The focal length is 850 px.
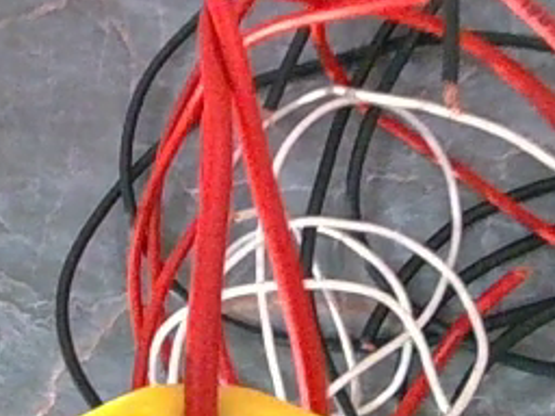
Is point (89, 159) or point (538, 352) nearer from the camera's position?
point (538, 352)

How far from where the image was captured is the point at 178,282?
0.712ft

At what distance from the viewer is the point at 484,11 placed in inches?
8.21

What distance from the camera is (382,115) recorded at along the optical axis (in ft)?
0.686

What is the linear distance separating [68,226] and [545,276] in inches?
4.84

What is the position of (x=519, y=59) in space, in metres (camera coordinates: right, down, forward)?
(0.058, -0.036, 0.205)

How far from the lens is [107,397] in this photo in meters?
0.223

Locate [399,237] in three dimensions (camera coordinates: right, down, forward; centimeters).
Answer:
(2.8, 0.6, 20.2)

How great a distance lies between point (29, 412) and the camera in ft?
0.749

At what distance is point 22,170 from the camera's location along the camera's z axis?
23.9 centimetres

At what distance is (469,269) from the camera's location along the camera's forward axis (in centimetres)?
19.9

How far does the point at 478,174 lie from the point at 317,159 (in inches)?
1.53

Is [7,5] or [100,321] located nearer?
[100,321]

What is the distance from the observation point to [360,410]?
20.3 cm

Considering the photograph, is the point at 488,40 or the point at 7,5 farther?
the point at 7,5

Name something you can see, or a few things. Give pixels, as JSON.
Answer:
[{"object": "white cable", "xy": [386, 235]}, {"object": "red cable", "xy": [215, 161]}]

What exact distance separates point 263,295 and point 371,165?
4.1 cm

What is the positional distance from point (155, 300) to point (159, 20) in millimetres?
79
